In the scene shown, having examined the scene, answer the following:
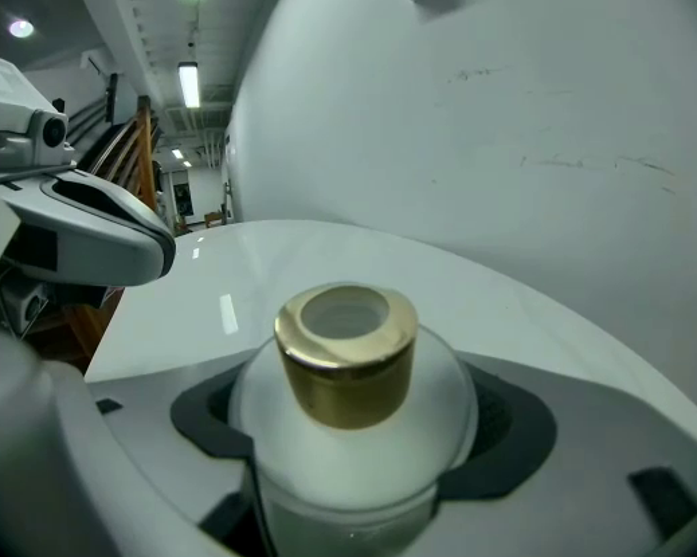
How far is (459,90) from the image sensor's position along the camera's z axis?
225 millimetres

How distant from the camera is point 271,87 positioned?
0.832m

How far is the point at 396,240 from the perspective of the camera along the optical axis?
0.429 meters

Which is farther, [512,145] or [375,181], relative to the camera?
[375,181]

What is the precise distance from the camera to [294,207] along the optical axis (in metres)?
0.929

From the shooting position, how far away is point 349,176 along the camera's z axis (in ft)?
1.739

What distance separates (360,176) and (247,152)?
1676 mm

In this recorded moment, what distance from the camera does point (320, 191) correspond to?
0.687m

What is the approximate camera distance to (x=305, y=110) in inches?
24.40

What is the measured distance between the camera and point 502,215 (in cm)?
25.6

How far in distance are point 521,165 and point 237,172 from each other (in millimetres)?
2866

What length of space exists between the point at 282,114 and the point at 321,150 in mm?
483

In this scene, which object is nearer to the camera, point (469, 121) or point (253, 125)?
point (469, 121)

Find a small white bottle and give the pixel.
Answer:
[351,415]

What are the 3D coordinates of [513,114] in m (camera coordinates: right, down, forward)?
(0.239, -0.225, 0.183)

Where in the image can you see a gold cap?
[348, 352]

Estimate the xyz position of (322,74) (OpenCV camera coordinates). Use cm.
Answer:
(-8.7, -66.8, 47.2)

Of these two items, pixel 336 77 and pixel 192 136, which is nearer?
pixel 336 77

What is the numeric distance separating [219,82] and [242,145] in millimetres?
1462
